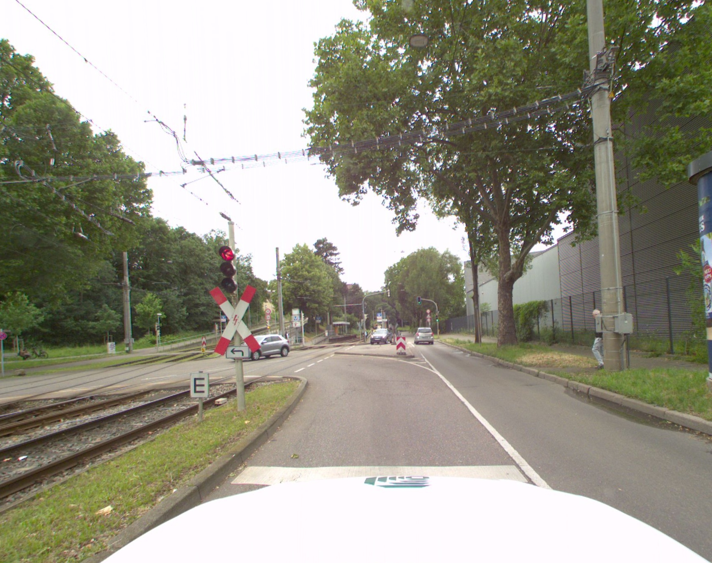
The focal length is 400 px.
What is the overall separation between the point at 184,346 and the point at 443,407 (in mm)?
50583

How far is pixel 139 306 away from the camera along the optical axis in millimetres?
54897

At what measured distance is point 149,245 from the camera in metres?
67.7

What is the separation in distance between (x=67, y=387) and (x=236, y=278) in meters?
67.1

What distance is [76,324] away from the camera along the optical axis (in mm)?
53192

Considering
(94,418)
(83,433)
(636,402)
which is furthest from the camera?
(94,418)

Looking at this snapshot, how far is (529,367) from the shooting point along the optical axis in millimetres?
13035

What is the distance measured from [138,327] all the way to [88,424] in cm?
5208

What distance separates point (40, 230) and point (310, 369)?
1940cm

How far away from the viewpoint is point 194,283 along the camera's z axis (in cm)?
6805

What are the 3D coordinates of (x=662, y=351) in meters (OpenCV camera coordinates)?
(10.47, 2.32, 12.53)

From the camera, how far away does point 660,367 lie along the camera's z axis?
1040 cm

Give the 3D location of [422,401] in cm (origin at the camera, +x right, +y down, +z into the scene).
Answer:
(140, 248, 799)

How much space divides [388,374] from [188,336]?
5619 centimetres

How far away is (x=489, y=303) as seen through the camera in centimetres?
5209

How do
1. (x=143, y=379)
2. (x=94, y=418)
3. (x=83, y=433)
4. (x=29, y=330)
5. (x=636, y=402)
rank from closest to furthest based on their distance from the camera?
(x=636, y=402) → (x=83, y=433) → (x=94, y=418) → (x=143, y=379) → (x=29, y=330)

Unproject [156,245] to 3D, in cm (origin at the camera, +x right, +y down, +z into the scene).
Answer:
(-3158, -526, 6805)

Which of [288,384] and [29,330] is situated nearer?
[288,384]

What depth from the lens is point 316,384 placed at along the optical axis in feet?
35.9

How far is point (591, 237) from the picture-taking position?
14.1 meters

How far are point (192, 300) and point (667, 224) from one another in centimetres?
6501

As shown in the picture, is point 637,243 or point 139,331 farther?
point 139,331

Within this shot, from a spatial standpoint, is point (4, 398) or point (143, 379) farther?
point (143, 379)
